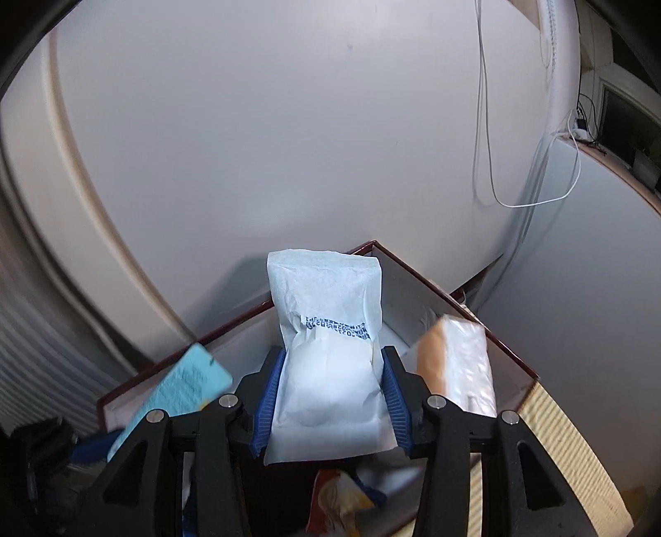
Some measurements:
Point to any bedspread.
can't see any bedspread
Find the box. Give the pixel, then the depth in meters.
(434,293), 0.18 meters
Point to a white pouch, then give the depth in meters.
(330,351), 0.10 meters
